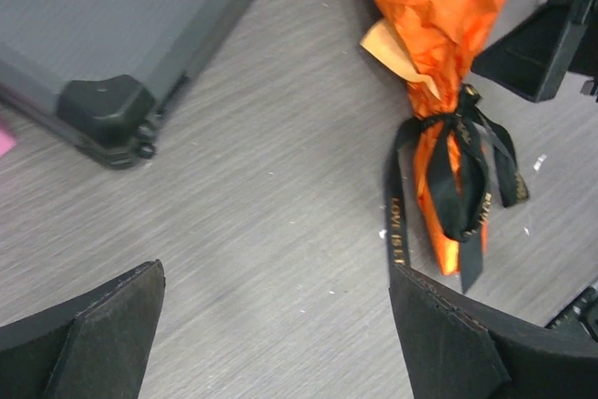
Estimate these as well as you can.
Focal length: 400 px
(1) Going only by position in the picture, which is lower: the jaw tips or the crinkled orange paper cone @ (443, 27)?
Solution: the jaw tips
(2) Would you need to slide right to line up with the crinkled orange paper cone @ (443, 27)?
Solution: yes
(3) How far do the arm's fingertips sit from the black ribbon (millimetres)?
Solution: 284
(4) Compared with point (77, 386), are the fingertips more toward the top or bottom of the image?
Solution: top
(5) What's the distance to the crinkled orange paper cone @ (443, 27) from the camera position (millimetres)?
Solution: 371
